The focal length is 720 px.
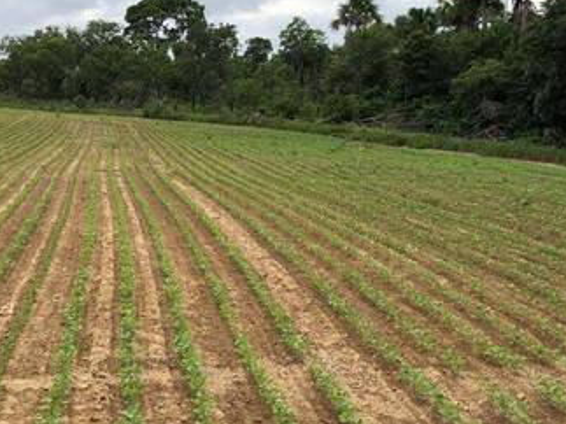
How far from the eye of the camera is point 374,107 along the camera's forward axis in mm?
66828

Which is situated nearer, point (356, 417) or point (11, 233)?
point (356, 417)

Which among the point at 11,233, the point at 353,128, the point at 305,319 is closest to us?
the point at 305,319

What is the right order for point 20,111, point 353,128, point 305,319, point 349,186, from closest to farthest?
point 305,319 → point 349,186 → point 353,128 → point 20,111

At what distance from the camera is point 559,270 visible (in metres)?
14.7

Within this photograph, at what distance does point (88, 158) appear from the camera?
3145 cm

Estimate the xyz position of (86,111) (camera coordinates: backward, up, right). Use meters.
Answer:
(-76.68, 11.00, -21.38)

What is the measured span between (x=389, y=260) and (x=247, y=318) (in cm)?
499

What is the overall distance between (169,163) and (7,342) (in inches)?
889

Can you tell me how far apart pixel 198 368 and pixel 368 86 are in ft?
218

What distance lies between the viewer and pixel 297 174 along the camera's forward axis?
94.3 feet

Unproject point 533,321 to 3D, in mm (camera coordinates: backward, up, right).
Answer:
(-11365, -1661, 3732)

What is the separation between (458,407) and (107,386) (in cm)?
390

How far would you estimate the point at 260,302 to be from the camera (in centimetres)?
1140

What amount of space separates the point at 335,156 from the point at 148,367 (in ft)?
96.5

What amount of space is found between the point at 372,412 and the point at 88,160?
2503cm

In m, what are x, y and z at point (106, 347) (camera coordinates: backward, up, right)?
(-9.02, -1.75, -2.28)

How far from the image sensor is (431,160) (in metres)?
37.8

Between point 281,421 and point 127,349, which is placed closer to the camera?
point 281,421

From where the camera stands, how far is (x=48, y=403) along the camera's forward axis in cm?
734

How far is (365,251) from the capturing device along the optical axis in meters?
15.5

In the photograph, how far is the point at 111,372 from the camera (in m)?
8.31
